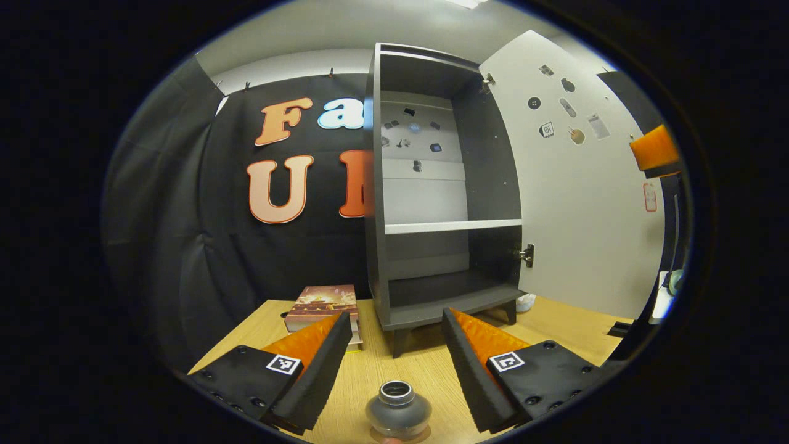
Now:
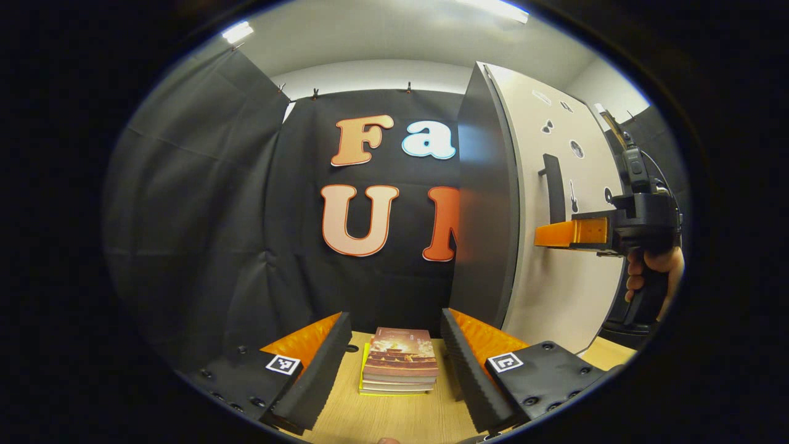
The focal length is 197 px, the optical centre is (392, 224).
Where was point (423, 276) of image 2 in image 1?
[340, 233]
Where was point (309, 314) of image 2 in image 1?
[251, 292]
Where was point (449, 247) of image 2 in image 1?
[362, 203]
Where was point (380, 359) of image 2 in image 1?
[302, 309]
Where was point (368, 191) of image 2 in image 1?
[287, 162]
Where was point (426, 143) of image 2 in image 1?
[340, 117]
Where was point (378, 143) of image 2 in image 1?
[296, 122]
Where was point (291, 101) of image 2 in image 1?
[225, 95]
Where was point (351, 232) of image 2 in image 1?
[274, 202]
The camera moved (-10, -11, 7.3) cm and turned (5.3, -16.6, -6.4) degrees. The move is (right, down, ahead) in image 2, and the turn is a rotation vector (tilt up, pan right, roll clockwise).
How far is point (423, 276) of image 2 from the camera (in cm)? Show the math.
Match in image 1: (340, 233)
Lens distortion: too large to triangulate
Depth ≈ 71.3 cm
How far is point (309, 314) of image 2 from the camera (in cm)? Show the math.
Match in image 1: (251, 292)
Lens distortion: too large to triangulate
Depth ≈ 78.3 cm
